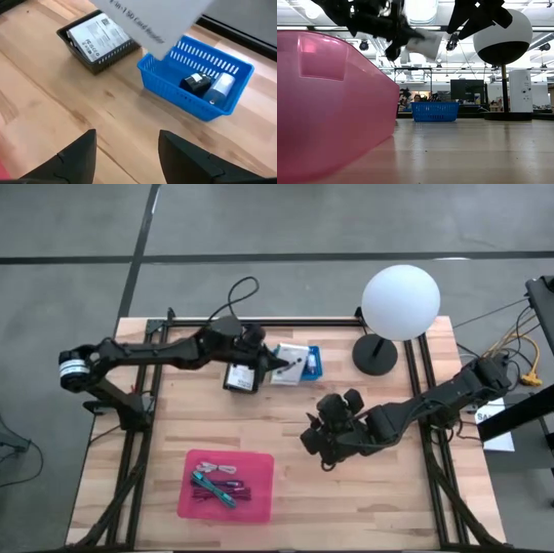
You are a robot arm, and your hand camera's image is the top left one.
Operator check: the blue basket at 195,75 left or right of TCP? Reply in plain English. Right for the blue basket at 195,75.
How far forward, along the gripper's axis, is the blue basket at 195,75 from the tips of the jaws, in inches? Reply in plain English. The blue basket at 195,75 is 9.0 inches ahead.
